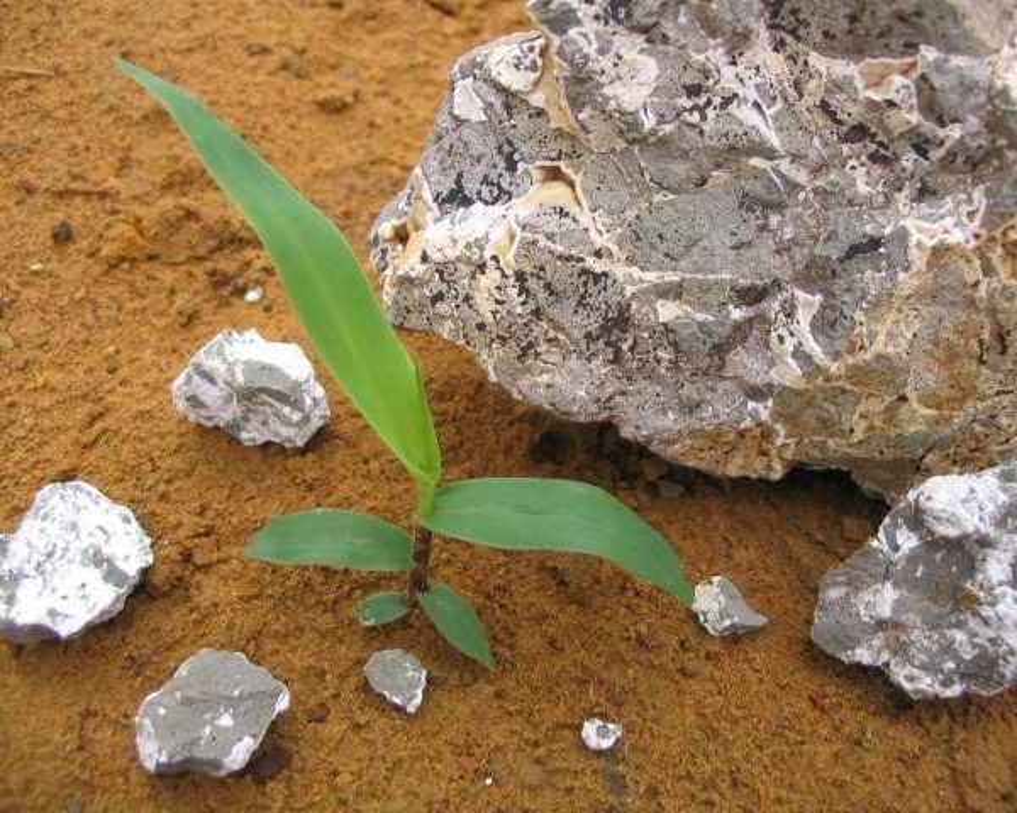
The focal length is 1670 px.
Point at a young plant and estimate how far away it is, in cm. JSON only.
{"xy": [395, 420], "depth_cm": 24.7}
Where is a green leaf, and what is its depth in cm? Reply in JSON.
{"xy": [317, 283], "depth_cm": 24.2}
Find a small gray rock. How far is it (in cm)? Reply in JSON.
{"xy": [253, 390], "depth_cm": 28.9}
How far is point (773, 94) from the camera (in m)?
0.258
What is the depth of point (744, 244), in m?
0.262
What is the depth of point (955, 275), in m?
0.261
